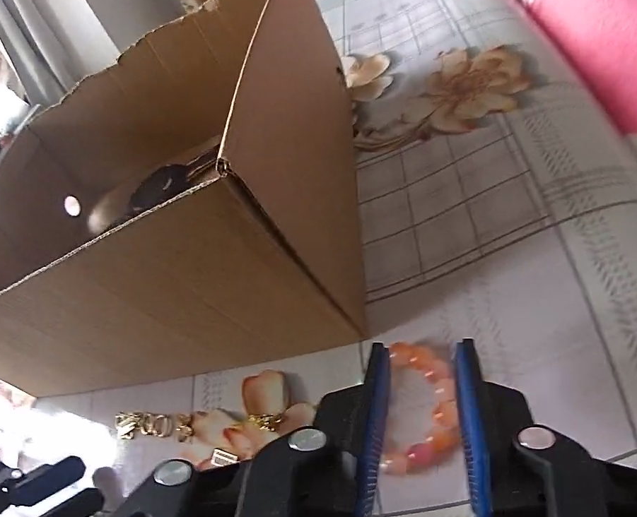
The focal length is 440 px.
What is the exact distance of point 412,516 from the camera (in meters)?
0.14

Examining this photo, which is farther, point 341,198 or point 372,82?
point 372,82

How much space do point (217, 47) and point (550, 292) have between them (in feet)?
0.90

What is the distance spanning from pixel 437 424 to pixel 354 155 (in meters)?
0.17

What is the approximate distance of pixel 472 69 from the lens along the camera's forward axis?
0.800 feet

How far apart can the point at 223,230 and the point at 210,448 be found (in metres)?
0.13

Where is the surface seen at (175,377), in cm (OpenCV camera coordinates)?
(-8.2, 6.4, 22.7)

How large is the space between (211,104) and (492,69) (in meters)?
0.21

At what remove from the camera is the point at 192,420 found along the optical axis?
211 millimetres

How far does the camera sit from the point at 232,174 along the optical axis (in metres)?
0.11

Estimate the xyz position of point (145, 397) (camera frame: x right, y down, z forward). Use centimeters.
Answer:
(-10.5, 8.0, 23.4)

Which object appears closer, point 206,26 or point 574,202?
point 574,202

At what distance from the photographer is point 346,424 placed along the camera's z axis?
8.6 cm

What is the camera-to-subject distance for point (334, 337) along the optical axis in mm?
187

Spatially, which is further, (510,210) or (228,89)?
(228,89)

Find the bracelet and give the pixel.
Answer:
(440, 427)

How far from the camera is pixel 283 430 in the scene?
185 mm

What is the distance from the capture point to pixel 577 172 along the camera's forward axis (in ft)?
0.54
